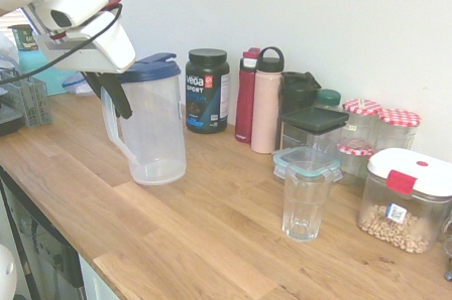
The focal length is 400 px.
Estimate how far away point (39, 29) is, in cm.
54.0
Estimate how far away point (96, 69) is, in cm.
58.1
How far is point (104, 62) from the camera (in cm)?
55.1
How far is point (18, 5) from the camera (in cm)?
45.6
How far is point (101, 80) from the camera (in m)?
0.609
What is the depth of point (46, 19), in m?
0.520
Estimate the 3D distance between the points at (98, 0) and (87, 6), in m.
0.018
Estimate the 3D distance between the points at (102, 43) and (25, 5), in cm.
11.3
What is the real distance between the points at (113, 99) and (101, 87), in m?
0.026
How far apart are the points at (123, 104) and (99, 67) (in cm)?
9.2
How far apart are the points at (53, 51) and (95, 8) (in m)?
0.152
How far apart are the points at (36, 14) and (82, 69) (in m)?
0.105
